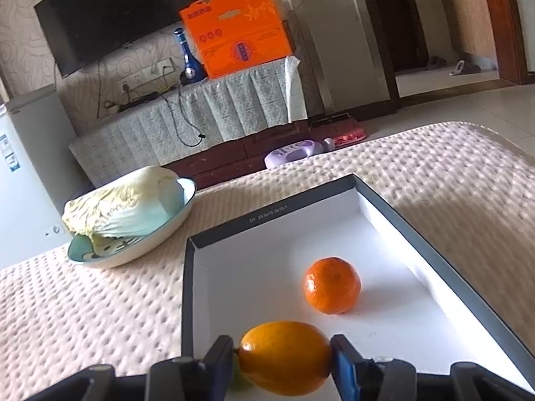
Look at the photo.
**Question:** Using screen coordinates where y increases downward, is the dy needed to move a cursor from the tangerine at column 331, row 284 to the smooth yellow-orange fruit at column 286, row 357 negative or positive?
**Answer:** positive

**Question:** Under the rule 'ignore the smooth yellow-orange fruit at column 286, row 357 unless it is the farther of it and the tangerine at column 331, row 284 from the lens', is the smooth yellow-orange fruit at column 286, row 357 ignored?
**Answer:** yes

